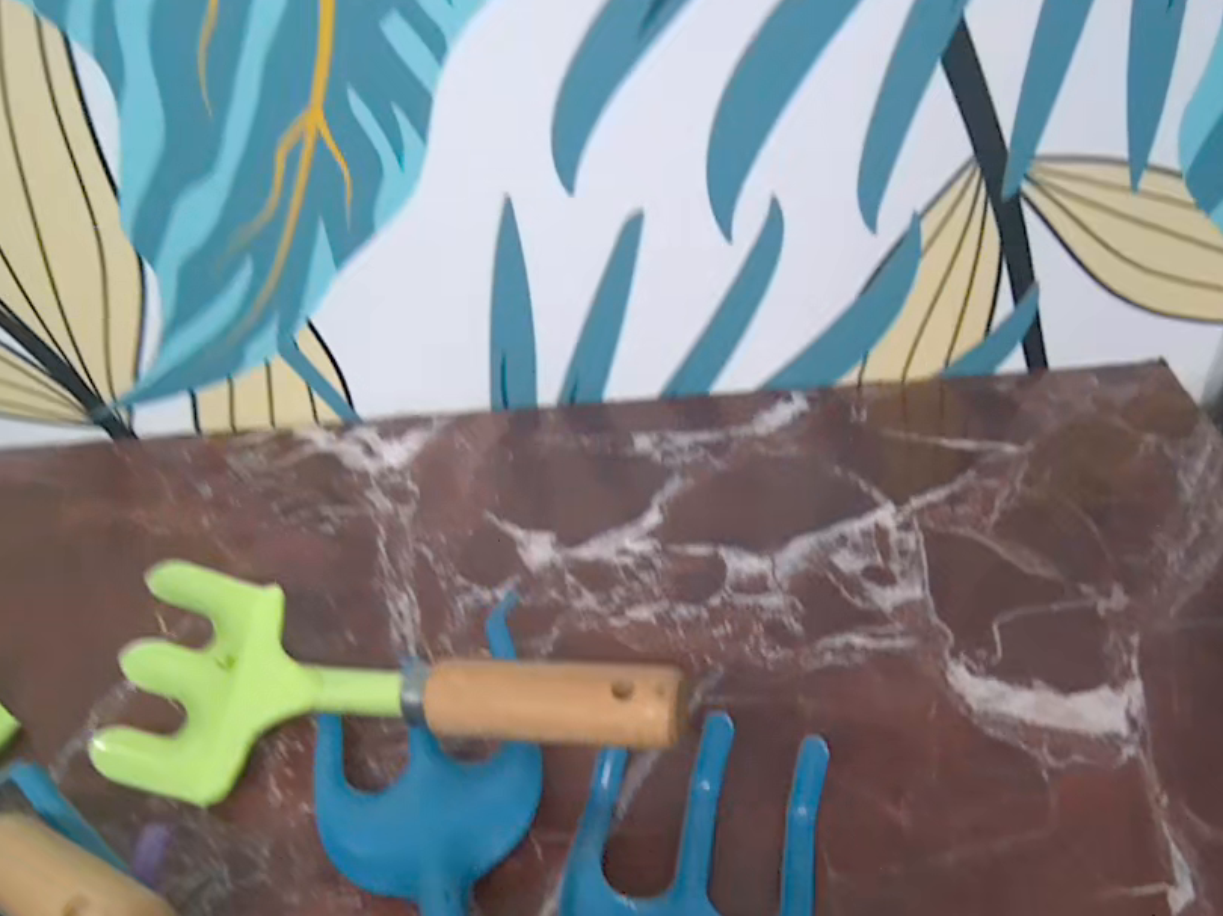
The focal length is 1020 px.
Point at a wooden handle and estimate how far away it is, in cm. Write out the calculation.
Pixel: (485, 699)
Opposite edges: (423, 699), (682, 707)
Size in the image = sqrt((682 - 423)^2 + (707 - 699)^2) = 259 px
True size ≈ 8.1 cm
Depth = focal length * true size / size in the image = 1020 * 8.1 / 259 = 31.9 cm
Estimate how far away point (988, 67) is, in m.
0.406
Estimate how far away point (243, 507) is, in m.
0.441
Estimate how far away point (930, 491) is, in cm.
43.3
